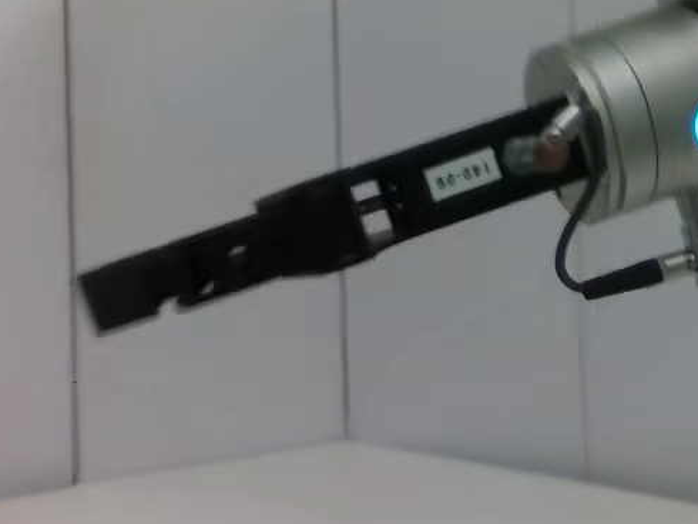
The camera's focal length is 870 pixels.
**Question:** Less than 66 cm from the camera: is that where the spot at pixel (425,410) is?
**Answer:** no

**Question:** Find the depth of the spot at pixel (116,389). In cm, please. Roughly is fine. Tell me briefly.
**Answer:** About 107 cm.

**Question:** Relative to the camera, is the spot at pixel (584,257) farther off than the spot at pixel (207,51)?
**Answer:** no

**Question:** For this image, determine the depth of the spot at pixel (506,292). In cm, please. Roughly is fine. Tell me briefly.
**Answer:** 105 cm.

**Question:** camera to the spot at pixel (160,70) distance pls
In cm, please. Roughly is fine. Tell me briefly.
**Answer:** 111 cm or so.

**Question:** If you stretched a string from the spot at pixel (207,51) straight to the spot at pixel (116,389), how long would it be in cm? Roughly is fine. Tell me briefly.
**Answer:** They're about 45 cm apart.

**Question:** Estimate depth: the spot at pixel (61,244). In cm, please. Roughly is fine. Tell me briefly.
**Answer:** 103 cm.

